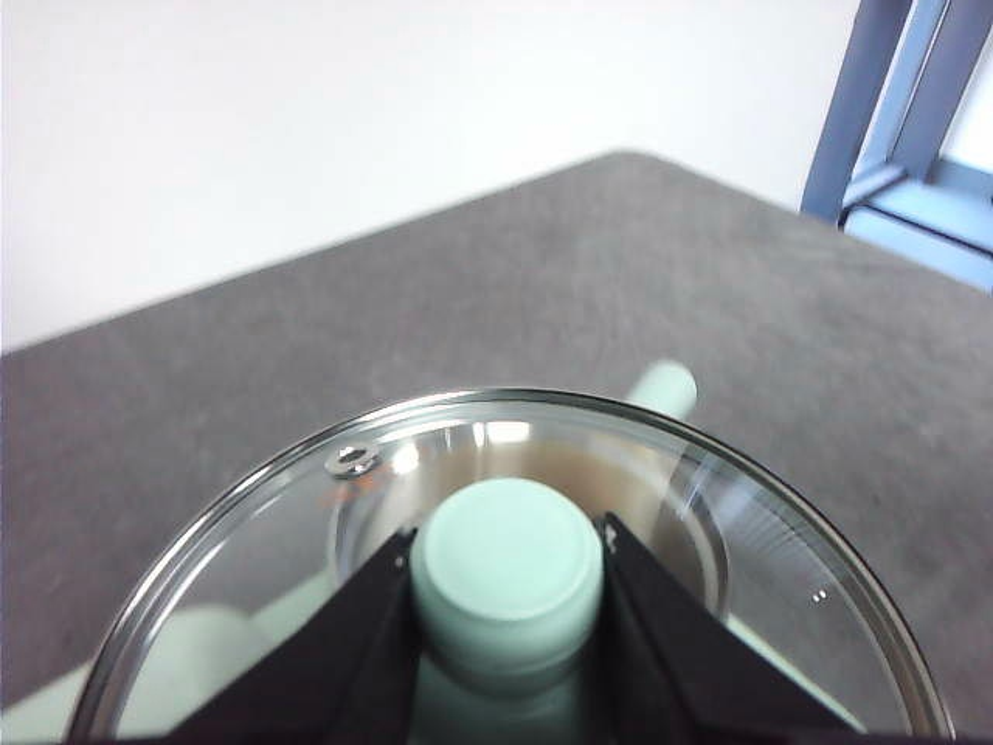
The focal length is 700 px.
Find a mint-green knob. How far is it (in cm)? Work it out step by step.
Location: (505, 557)
Endpoints: (506, 478), (506, 689)
Apparent span = 689 - 478 = 211 px
True span: about 3.3 cm
Depth = focal length * true span / apparent span = 700 * 3.3 / 211 = 10.9 cm
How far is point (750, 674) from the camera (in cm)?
7.5
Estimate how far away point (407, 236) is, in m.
0.752
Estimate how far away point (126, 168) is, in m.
0.557
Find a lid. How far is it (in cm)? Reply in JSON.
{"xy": [276, 544], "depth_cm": 16.7}
